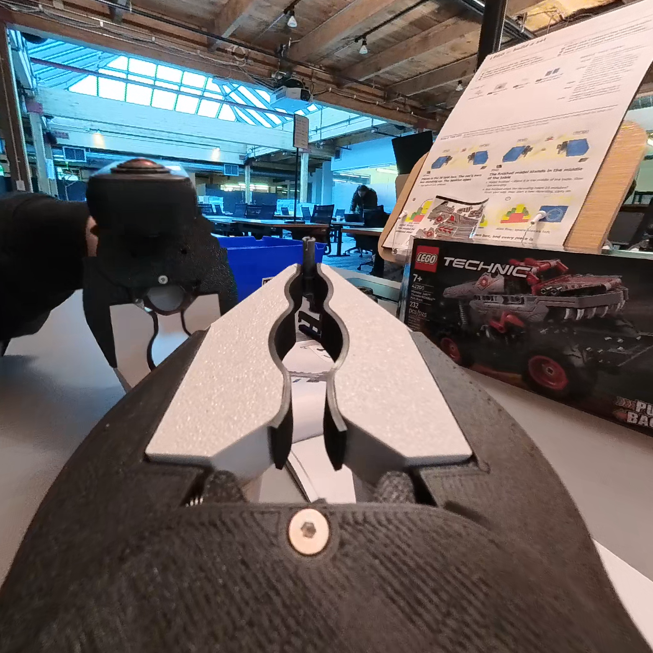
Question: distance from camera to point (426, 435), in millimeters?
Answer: 71 millimeters

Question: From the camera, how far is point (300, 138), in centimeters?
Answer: 351.6 centimeters

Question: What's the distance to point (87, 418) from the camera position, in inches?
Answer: 10.4 inches

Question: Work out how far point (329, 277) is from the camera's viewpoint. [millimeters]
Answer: 119 millimeters

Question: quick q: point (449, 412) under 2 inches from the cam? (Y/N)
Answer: N

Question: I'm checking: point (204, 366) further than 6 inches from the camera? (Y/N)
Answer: N

